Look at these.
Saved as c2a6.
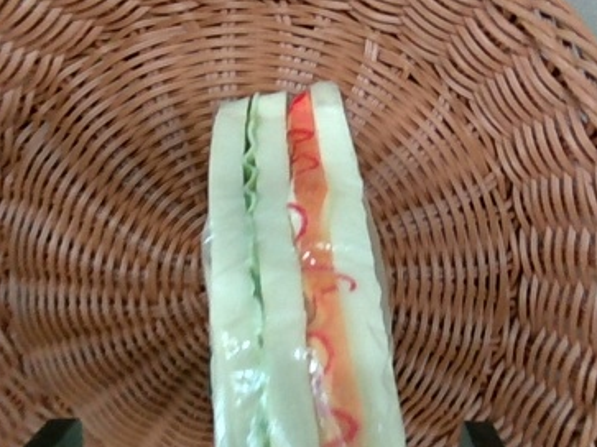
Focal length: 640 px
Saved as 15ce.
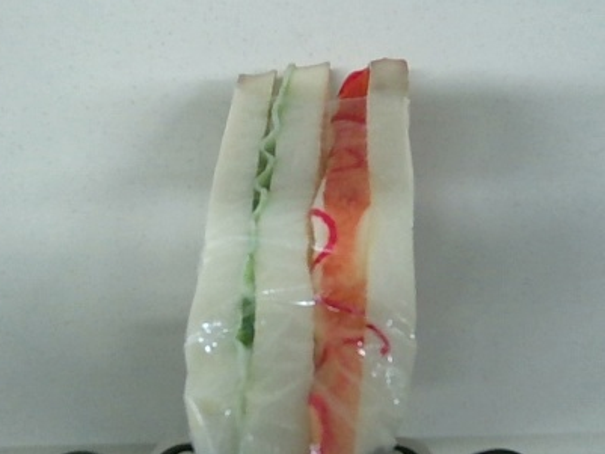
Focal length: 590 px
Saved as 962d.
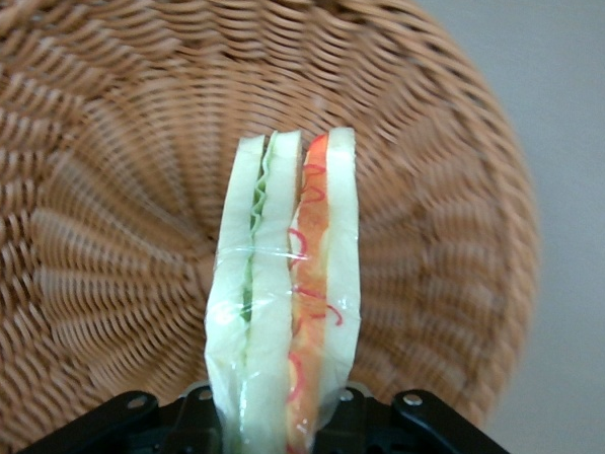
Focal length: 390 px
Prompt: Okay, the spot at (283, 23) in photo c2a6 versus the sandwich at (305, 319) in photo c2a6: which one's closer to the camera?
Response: sandwich at (305, 319) in photo c2a6

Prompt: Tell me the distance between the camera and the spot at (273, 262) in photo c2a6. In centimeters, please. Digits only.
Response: 19

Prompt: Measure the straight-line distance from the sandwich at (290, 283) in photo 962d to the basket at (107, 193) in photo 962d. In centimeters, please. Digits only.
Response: 14

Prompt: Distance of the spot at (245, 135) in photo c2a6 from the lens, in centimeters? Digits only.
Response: 21

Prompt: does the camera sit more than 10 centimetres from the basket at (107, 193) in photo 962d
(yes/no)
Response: Yes.

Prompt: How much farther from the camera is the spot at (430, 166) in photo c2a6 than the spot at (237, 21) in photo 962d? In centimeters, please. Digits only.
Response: 8

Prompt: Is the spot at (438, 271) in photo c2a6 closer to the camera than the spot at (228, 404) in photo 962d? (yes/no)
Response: No.

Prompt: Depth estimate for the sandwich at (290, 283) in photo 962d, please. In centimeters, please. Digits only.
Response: 12

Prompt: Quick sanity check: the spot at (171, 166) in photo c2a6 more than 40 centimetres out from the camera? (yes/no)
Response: No.

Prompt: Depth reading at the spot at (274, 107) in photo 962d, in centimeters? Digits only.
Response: 20

